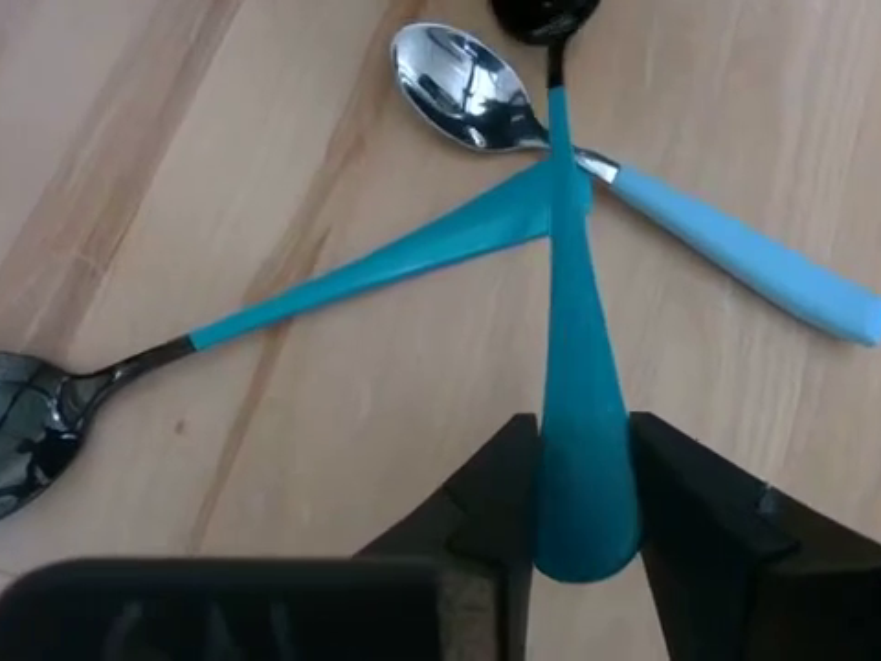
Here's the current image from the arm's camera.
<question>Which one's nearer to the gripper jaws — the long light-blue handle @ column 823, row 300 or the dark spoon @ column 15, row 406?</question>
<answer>the long light-blue handle</answer>
